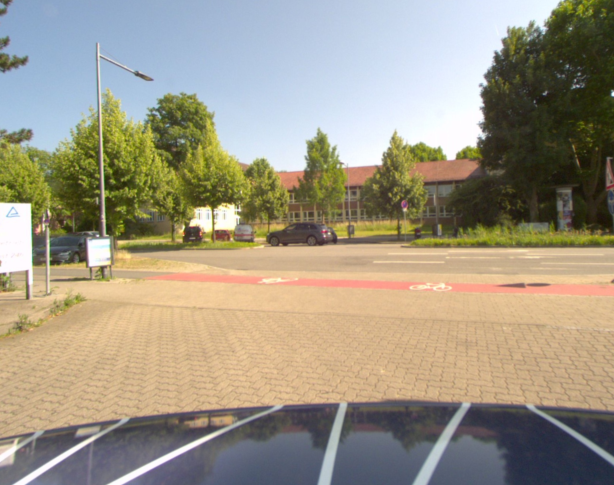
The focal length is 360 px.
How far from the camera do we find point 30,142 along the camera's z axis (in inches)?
524

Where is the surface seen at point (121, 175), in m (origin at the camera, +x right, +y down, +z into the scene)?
(-8.91, -3.33, 18.60)

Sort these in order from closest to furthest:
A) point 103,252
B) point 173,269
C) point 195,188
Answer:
point 103,252, point 173,269, point 195,188

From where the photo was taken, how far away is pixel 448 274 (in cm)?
1183

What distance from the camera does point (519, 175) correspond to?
30725 millimetres

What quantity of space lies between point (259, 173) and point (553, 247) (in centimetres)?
4678

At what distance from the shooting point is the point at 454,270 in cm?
1269

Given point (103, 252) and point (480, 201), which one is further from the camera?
point (480, 201)

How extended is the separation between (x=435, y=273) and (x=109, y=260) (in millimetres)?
10505

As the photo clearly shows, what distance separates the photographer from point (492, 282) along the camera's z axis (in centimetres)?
982

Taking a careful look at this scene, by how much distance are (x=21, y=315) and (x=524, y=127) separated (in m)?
36.8

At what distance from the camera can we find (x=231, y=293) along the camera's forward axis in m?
9.57

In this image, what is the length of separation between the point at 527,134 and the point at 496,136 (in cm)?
248

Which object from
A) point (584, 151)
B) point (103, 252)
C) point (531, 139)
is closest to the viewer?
point (103, 252)

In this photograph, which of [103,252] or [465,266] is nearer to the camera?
[103,252]

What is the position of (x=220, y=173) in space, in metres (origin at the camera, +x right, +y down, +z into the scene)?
(-5.90, -4.87, 26.04)

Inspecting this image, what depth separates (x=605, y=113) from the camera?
2697 centimetres

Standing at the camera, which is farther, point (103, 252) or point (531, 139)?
point (531, 139)

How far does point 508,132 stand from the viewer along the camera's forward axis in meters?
29.0

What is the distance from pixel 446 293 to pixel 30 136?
14558 mm

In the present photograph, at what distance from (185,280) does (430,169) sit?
2556 inches

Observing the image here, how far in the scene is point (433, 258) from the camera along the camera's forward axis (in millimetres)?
15959

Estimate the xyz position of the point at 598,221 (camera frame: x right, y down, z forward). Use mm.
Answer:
(30707, -2176, 35075)
